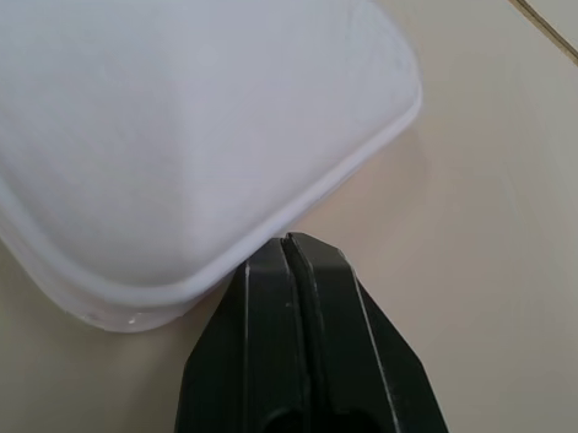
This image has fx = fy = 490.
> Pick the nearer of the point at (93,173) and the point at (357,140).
The point at (93,173).
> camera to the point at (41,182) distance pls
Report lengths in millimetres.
~71 millimetres.
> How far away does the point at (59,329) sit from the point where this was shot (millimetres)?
~75 millimetres.
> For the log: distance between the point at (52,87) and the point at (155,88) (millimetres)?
~17 millimetres.
